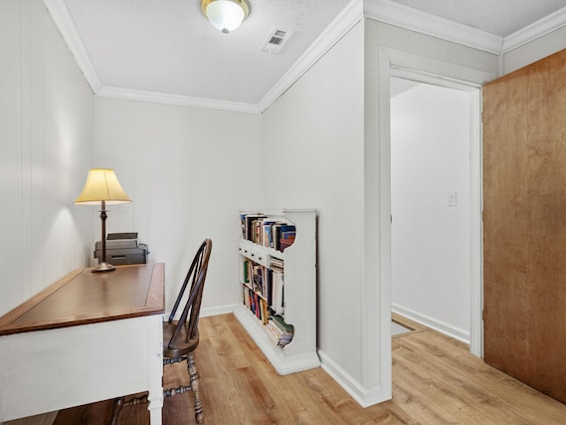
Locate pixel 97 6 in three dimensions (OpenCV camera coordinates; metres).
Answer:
(-1.04, -1.15, 1.80)

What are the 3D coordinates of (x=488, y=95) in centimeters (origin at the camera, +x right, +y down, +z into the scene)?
(137, -78, 216)

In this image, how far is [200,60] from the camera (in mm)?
2456

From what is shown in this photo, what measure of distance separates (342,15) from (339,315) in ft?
5.96

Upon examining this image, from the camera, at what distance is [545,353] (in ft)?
6.10

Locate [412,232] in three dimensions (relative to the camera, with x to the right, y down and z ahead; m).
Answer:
(1.28, 0.20, 3.19)

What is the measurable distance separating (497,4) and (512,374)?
7.28 feet

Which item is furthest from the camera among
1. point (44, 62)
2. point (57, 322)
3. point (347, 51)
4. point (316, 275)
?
point (316, 275)

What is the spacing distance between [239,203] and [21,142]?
7.28 feet

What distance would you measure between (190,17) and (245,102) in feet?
4.99

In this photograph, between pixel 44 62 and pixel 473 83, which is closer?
pixel 44 62

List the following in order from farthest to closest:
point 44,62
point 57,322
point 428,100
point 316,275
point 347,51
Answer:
point 428,100 > point 316,275 > point 347,51 > point 44,62 > point 57,322

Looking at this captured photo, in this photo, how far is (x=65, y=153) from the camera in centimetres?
199

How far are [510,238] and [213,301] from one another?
2648mm

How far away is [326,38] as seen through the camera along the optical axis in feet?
6.92

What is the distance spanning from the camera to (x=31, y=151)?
1460 mm

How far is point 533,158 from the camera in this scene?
1.90 metres

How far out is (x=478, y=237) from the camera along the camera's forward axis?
2273 millimetres

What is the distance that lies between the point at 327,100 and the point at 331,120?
163 mm

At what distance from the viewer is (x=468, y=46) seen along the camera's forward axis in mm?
2135

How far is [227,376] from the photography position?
2.11 meters

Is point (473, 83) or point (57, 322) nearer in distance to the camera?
point (57, 322)

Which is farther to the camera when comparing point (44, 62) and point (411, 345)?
point (411, 345)
